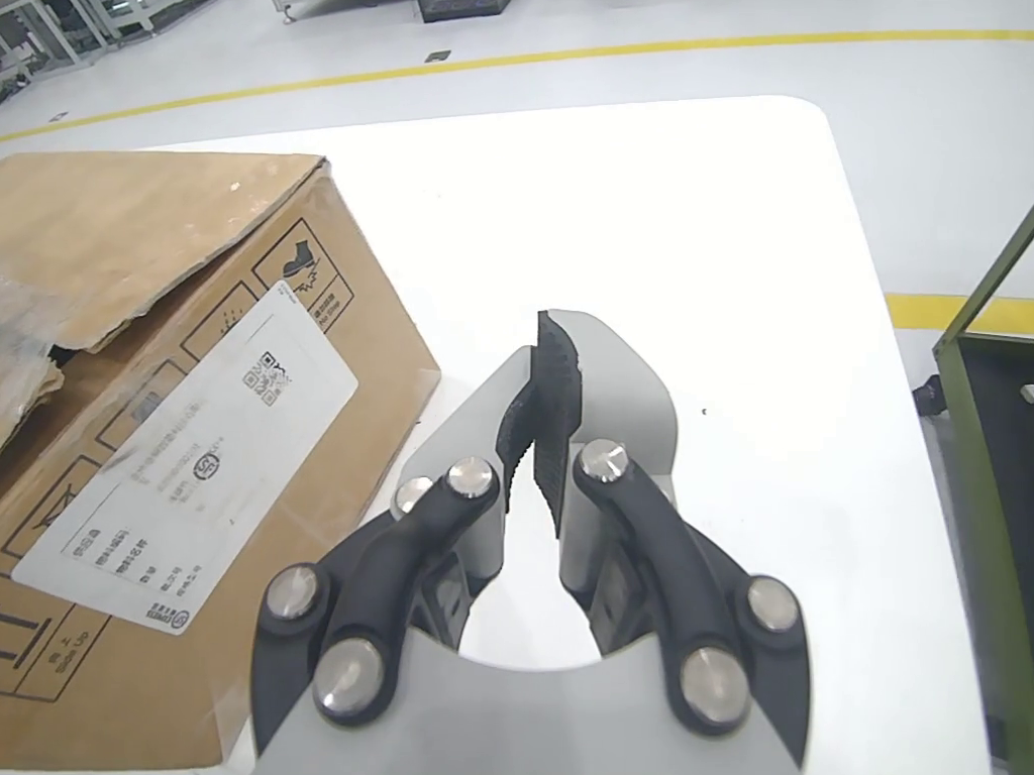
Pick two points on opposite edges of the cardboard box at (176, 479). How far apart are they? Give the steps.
True span ≈ 28.0 cm
Edges: (176, 154), (176, 767)
Apparent span = 767 − 154 = 613 px
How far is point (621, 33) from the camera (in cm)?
214.8
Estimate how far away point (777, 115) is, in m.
0.458
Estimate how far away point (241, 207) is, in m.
0.195
